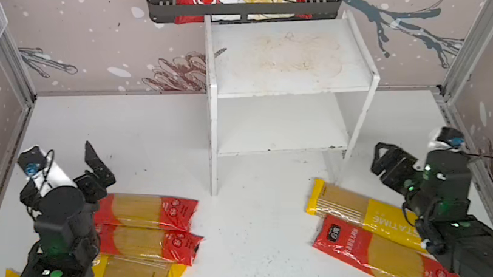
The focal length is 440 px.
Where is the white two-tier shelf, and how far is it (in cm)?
(300, 88), 78.2 cm
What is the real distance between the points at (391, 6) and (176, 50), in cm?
55.6
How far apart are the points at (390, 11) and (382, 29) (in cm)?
5.4
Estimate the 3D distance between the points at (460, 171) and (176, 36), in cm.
74.5
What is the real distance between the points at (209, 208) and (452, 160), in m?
0.518
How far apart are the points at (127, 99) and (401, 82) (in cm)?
78.7
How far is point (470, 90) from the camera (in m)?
1.201
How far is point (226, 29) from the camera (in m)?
0.890
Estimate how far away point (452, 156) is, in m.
0.682
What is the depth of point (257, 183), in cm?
103.6
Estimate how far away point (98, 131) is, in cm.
115.1
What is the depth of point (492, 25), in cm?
108.1
